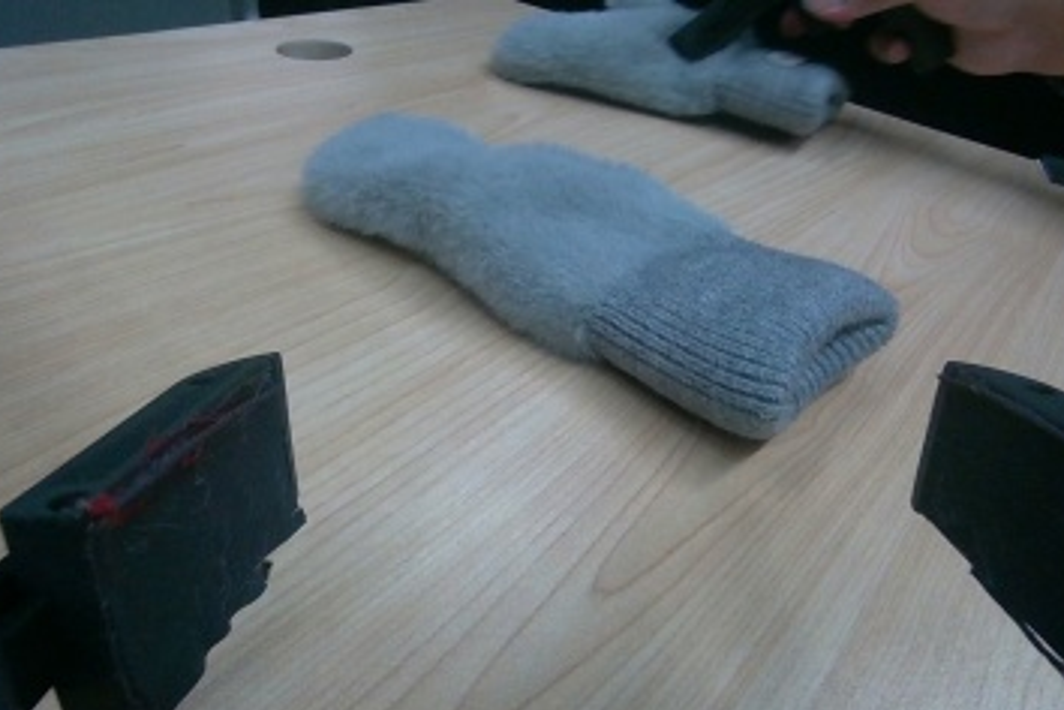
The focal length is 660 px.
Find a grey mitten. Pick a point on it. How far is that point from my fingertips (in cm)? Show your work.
Where the fingertips would meet: at (599, 404), depth ≈ 11.4 cm
Grey mitten: at (608, 269), depth ≈ 20.6 cm
Ahead = object depth - fingertip depth = 20.6 - 11.4 = 9.2 cm
Right of the fingertips ≈ 1.1 cm
Down from the fingertips ≈ -3.7 cm
Straight-line distance = sqrt(ahead^2 + right^2 + down^2) = sqrt(9.2^2 + 1.1^2 + (-3.7)^2) = 10.0 cm
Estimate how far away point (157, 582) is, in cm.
6.3
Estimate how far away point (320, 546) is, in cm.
14.9
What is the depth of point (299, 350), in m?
0.201
